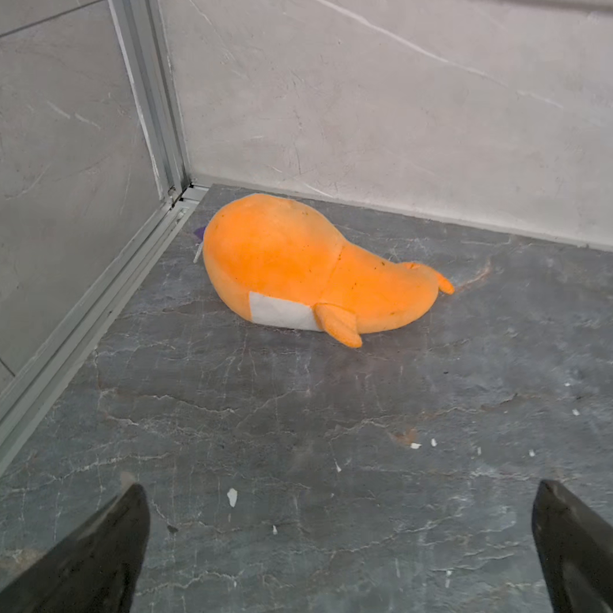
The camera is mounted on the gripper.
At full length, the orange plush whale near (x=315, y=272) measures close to 17.9 cm.
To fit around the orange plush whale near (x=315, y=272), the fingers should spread 8.2 cm.
